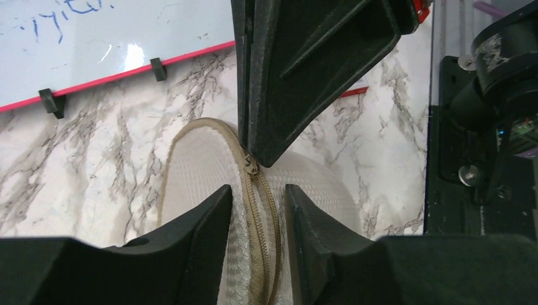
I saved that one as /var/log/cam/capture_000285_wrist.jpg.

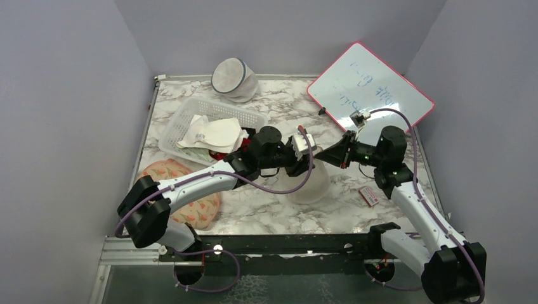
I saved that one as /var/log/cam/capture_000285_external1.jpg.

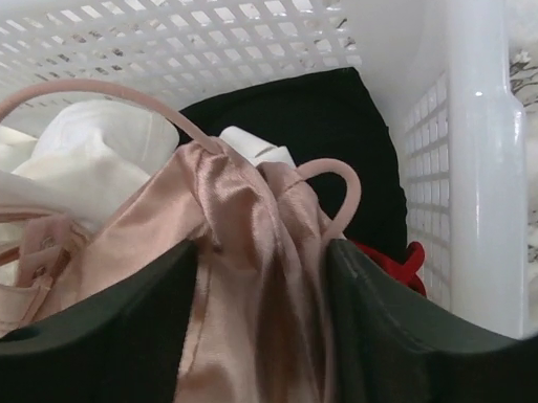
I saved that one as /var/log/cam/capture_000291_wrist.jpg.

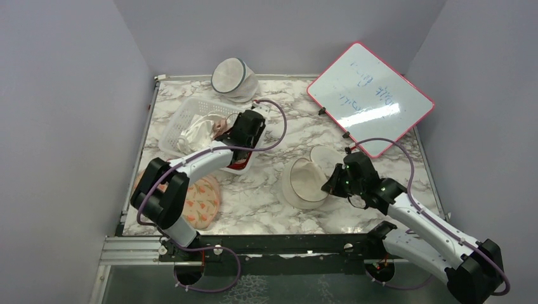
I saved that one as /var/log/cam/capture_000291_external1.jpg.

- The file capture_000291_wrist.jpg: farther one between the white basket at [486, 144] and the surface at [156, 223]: surface at [156, 223]
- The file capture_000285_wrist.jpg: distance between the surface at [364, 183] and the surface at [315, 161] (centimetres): 6.6
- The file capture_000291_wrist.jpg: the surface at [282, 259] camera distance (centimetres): 12.5
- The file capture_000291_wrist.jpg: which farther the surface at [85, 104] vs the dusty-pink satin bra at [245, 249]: surface at [85, 104]
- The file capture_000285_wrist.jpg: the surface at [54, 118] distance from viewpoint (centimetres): 38.8
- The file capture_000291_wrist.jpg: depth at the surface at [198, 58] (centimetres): 20.8
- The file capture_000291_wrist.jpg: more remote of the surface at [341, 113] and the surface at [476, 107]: surface at [341, 113]
